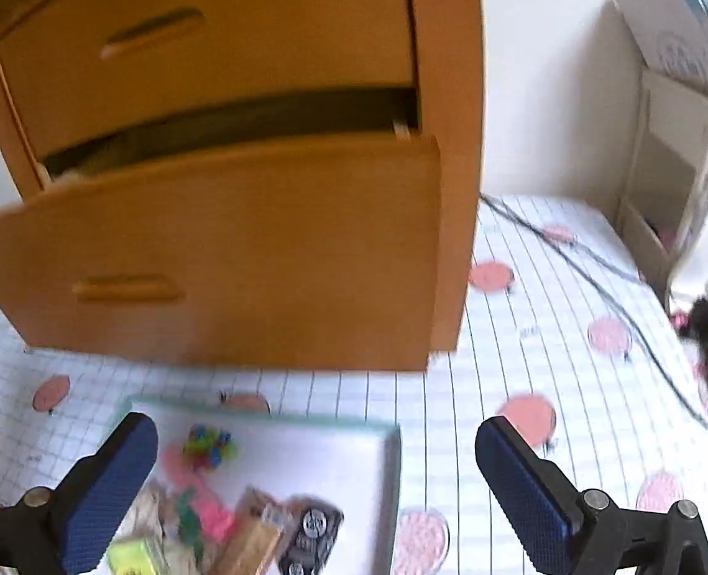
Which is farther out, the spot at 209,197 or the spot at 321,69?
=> spot at 321,69
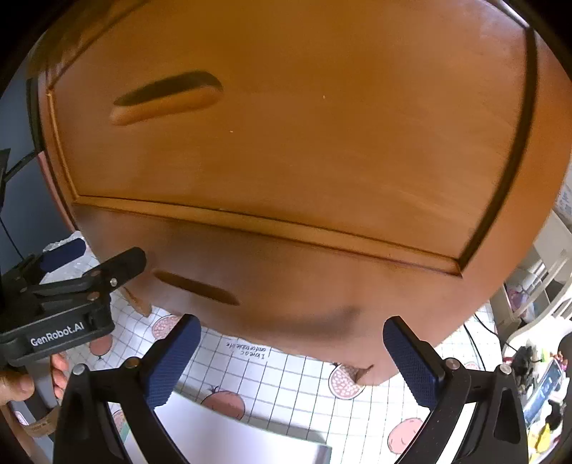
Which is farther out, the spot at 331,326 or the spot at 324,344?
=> spot at 324,344
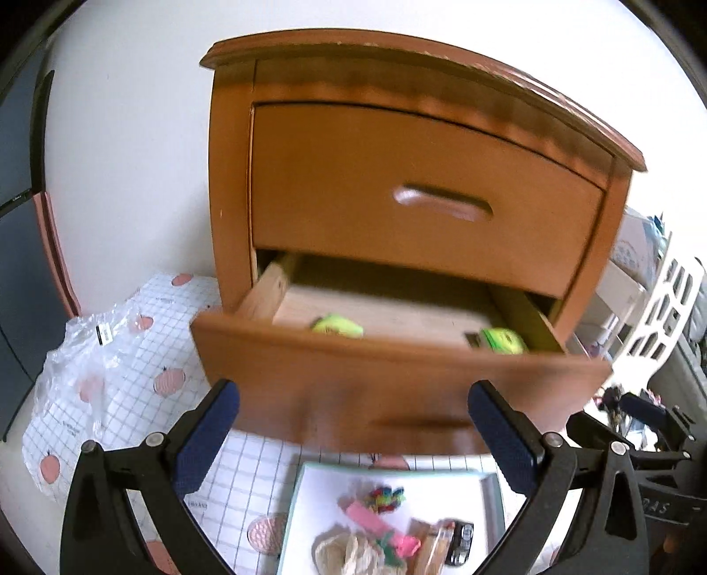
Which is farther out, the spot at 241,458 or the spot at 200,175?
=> spot at 200,175
